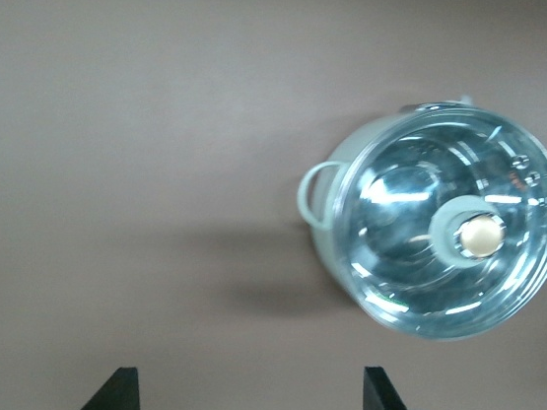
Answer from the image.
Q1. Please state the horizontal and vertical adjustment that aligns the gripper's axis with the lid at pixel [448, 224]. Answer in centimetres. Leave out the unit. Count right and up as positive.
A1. [16.8, 5.2]

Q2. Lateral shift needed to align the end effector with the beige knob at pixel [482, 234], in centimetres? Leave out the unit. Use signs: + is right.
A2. 19.0

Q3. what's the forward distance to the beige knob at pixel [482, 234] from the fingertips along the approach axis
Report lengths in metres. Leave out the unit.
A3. 0.172

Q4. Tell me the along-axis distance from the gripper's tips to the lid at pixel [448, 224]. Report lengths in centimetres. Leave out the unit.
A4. 18.9

